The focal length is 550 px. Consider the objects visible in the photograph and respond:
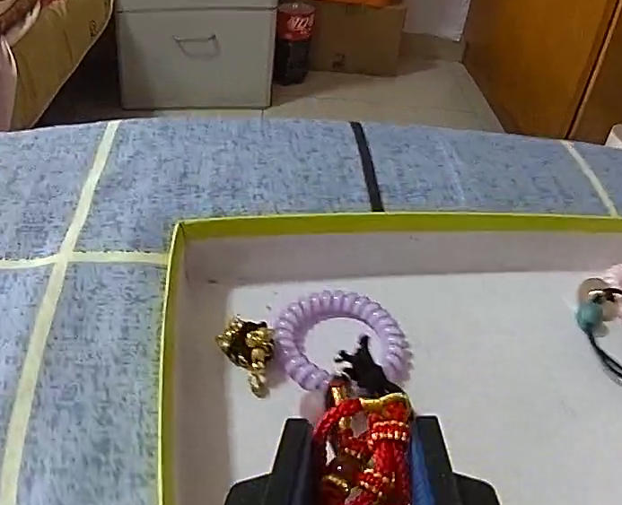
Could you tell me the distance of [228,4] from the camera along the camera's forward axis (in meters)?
1.18

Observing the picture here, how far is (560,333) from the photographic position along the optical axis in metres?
0.23

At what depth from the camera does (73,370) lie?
20.1cm

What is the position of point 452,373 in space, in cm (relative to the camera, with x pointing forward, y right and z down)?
(21.4, 5.7, 4.9)

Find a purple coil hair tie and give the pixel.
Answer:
(345,335)

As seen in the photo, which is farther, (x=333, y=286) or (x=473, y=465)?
(x=333, y=286)

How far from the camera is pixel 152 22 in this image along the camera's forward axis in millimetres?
1182

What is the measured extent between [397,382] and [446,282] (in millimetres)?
65

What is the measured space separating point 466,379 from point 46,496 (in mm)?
166

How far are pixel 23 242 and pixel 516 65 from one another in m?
1.33

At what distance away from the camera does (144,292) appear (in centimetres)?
23.4

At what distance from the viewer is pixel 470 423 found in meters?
0.20

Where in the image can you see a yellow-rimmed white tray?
[179,394]

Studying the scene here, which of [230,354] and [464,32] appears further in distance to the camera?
[464,32]

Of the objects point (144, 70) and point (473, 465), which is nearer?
point (473, 465)

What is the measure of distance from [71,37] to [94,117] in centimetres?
35.2

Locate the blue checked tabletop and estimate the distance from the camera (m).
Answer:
[26, 376], 0.195 m

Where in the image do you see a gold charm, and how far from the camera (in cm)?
(246, 349), 20.7 cm

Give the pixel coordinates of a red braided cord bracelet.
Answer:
(363, 479)

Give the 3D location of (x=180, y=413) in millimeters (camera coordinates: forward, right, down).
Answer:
(184, -46, 55)

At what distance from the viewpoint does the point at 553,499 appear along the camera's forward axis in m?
0.17

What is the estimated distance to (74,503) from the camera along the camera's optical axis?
0.526 feet
